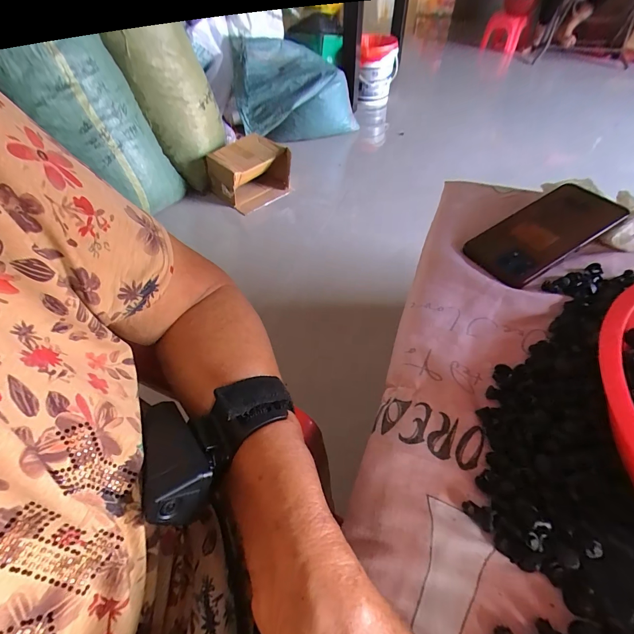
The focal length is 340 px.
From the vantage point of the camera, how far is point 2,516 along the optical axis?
0.129 metres

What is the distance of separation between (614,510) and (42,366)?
1.029 ft

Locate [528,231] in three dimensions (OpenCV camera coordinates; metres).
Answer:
(0.223, -0.090, 0.354)

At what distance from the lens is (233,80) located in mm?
1170

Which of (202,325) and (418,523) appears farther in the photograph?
(202,325)

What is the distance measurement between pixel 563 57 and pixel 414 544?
2420 mm

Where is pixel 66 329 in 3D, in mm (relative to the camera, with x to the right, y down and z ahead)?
(-133, 7, 179)

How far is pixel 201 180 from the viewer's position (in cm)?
116.8

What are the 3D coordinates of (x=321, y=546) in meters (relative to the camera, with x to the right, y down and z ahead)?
(0.002, 0.101, 0.148)

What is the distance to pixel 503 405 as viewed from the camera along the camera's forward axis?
253 millimetres

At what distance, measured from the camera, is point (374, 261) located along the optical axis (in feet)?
4.473

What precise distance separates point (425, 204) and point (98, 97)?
1055mm

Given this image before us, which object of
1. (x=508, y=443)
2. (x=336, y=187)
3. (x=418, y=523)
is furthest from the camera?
(x=336, y=187)

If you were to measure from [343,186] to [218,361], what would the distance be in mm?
1029

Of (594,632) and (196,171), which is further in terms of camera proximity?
(196,171)

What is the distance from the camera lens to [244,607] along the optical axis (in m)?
0.232

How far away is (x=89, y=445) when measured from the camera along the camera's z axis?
16.0 centimetres

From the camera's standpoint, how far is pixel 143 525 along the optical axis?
16.8cm

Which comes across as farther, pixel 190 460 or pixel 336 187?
pixel 336 187

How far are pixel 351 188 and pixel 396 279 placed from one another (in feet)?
1.480

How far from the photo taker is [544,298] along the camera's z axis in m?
0.318

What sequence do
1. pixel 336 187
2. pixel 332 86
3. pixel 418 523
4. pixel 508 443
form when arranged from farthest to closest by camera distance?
pixel 336 187 > pixel 332 86 > pixel 508 443 > pixel 418 523

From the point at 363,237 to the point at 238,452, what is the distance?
117.0 cm
